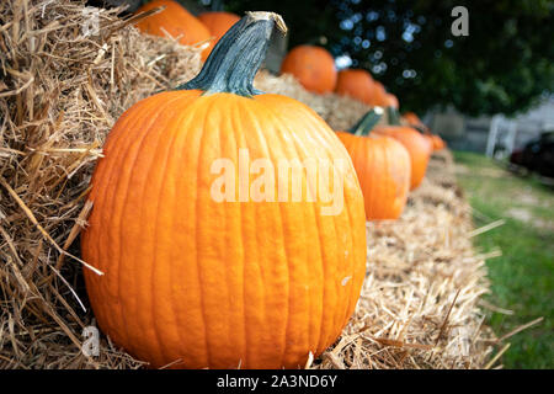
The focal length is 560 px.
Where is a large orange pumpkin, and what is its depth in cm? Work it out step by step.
Position in the image: (214, 234)
Edge pixels: (222, 367), (232, 27)
Size in pixels = sqrt((232 - 222)^2 + (367 - 27)^2) = 340 px
Real size: about 32.3 cm
Distance = focal length * real size / size in pixels = 560 * 32.3 / 340 = 53.2 cm
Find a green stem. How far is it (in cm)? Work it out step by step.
Position in the image: (238, 57)
Edge pixels: (206, 94), (275, 14)
Size in pixels = sqrt((275 - 206)^2 + (94 - 14)^2) = 106 px
Real size: about 11.1 cm
Distance = focal length * real size / size in pixels = 560 * 11.1 / 106 = 58.6 cm
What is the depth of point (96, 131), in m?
0.615
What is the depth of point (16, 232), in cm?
54.3
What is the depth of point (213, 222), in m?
0.519
